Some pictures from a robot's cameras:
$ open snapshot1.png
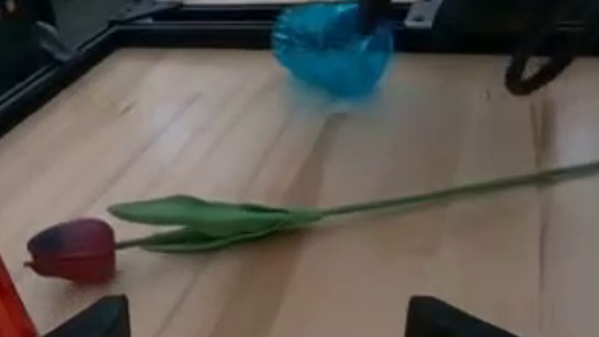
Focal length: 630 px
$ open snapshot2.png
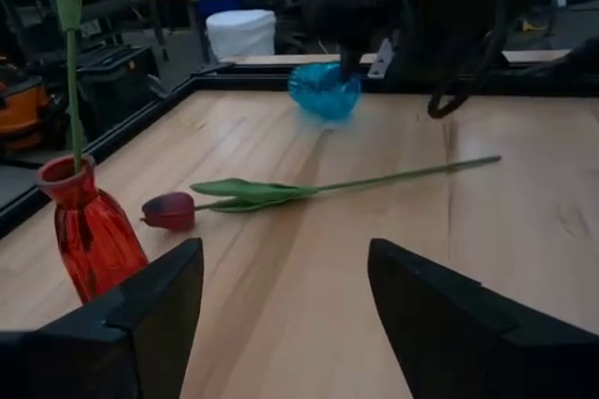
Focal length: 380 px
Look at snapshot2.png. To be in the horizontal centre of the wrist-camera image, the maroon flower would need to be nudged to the right.
